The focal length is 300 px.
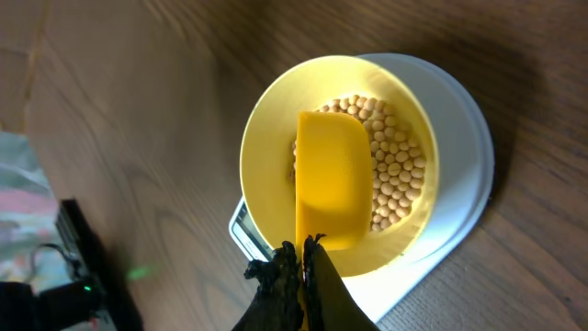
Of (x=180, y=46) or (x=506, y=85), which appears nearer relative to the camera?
(x=506, y=85)

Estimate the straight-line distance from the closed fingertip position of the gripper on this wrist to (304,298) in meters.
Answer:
0.026

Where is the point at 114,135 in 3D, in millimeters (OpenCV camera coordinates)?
(-279, -45, 467)

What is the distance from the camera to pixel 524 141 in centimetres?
17.6

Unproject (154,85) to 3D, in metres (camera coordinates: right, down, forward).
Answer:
(-0.184, -0.107, 0.401)

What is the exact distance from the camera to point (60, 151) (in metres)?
0.602

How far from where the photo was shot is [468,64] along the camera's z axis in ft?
0.632

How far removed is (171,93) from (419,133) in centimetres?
32.1

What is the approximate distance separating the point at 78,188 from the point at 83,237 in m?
0.100

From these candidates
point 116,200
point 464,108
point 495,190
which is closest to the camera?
point 464,108

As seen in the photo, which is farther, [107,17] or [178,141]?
[107,17]

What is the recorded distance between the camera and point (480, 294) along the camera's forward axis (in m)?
0.189

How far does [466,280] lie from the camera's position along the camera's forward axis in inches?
7.63

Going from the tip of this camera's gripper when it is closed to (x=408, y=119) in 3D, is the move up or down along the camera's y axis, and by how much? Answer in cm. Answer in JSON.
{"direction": "up", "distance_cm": 5.9}

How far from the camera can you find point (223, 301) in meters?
0.326

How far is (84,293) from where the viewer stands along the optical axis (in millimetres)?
440

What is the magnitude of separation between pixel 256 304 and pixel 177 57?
372 mm

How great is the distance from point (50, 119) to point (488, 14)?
2.556 feet

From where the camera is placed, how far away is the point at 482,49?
0.188 meters

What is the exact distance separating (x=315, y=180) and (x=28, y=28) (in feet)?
2.820

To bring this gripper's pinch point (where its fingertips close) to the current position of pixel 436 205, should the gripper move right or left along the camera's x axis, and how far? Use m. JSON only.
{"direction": "right", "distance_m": 0.083}

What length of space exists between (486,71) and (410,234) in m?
0.123

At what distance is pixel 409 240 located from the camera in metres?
0.136

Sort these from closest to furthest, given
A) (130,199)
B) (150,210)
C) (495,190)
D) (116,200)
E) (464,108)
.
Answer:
(464,108)
(495,190)
(150,210)
(130,199)
(116,200)

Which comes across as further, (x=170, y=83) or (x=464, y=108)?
(x=170, y=83)

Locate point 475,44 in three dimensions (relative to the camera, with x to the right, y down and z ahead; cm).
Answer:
(11.9, -7.7, 19.0)

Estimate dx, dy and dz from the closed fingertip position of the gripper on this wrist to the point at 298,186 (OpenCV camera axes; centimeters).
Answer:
(0.3, -2.7, 1.5)
